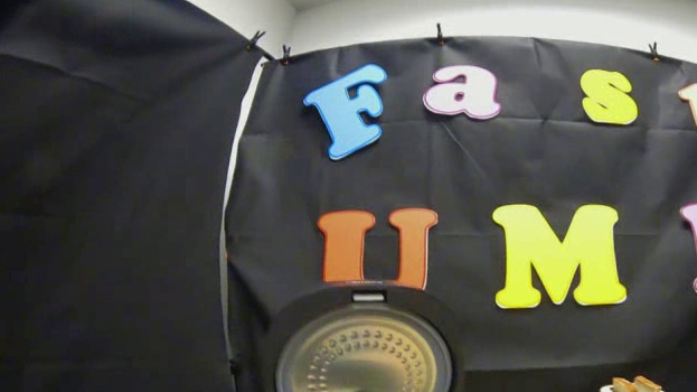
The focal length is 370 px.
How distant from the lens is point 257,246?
976 millimetres

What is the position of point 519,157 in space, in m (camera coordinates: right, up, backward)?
(0.437, 0.133, -0.865)

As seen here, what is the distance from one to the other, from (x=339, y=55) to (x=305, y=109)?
0.851ft

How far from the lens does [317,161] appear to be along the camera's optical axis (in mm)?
1045

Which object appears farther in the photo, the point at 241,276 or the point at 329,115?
the point at 329,115

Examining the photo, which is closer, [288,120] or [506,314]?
[506,314]

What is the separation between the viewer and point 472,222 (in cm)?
84.9

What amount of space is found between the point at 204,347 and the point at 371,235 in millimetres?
558

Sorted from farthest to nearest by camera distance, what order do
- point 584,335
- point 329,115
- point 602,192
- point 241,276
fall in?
point 329,115, point 241,276, point 602,192, point 584,335

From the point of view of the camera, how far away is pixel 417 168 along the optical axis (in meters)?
0.948

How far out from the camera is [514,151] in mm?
875

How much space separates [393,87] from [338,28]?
47.5 centimetres

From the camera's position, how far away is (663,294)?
22.77 inches

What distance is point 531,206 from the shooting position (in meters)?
0.813

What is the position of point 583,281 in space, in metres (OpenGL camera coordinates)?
(0.554, -0.213, -0.691)

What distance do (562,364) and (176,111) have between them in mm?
1258

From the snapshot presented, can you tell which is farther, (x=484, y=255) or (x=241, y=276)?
(x=241, y=276)

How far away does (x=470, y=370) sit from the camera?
2.283ft

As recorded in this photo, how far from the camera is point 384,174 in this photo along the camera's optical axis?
0.970m

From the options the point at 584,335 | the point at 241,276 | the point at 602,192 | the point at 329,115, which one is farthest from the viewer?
the point at 329,115

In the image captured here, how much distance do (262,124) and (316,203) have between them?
1.261ft

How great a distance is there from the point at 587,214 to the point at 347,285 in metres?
0.730

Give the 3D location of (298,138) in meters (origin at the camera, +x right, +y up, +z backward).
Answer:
(-0.161, 0.205, -1.096)
